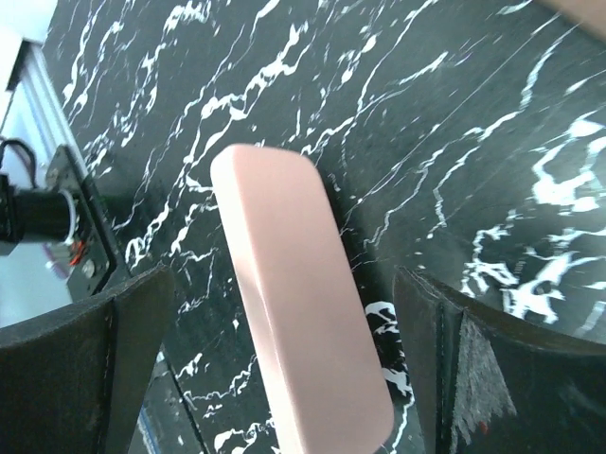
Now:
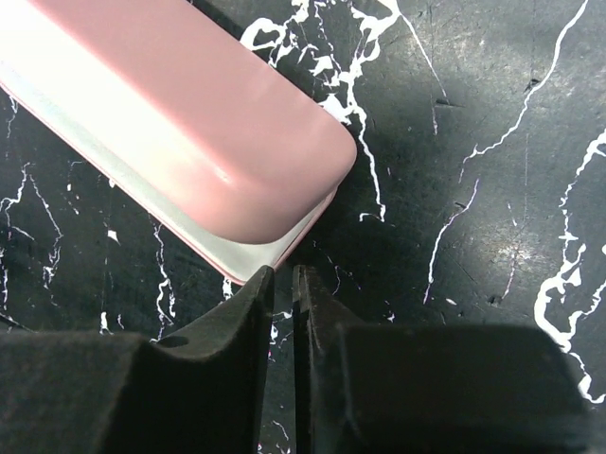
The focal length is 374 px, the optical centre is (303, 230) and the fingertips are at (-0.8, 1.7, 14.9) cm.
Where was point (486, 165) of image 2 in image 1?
out of view
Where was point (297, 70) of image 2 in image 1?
[393, 345]
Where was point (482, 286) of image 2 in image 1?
out of view
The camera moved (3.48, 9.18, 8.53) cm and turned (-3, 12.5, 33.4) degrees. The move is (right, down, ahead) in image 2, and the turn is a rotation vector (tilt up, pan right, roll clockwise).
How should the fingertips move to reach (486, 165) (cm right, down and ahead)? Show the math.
In image 1: out of view, so can't triangulate
Depth ≈ 13.1 cm
Right of the camera = (x − centre x) × depth / focal length = (486 − 303) × 13.1 / 374 = 6.4 cm
Down from the camera = (y − centre y) × depth / focal length = (165 − 230) × 13.1 / 374 = -2.3 cm
From the fingertips = (right, down, depth) − fingertips = (6.4, -2.3, 13.1) − (-0.8, 1.7, 14.9) = (7.2, -4.0, -1.8) cm
Would the fingertips close on that exact spot? no
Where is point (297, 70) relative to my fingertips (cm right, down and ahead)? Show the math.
In image 1: (393, 345)
Lens distortion: small
Corrected for the turn = (393, 345) rotated by (3, -12.5, -33.4) degrees = (354, 278)
Parallax in y = 278 − 70 = 208 px
Pixels from centre = 278 − 230 = 48 px
Depth = (focal length × move down − pixels from centre × move ahead) / parallax = (374 × 9.18 − 48 × 8.53) / 208 = (3433.32 − 409.44) / 208 = 3023.88 / 208 = 14.5 cm
Right of the camera = (x − centre x) × depth / focal length = (297 − 303) × 14.5 / 374 = -0.2 cm
Down from the camera = (y − centre y) × depth / focal length = (70 − 230) × 14.5 / 374 = -6.2 cm
From the fingertips = (right, down, depth) − fingertips = (-0.2, -6.2, 14.5) − (-0.8, 1.7, 14.9) = (0.6, -7.9, -0.4) cm
Would the fingertips close on that exact spot? no
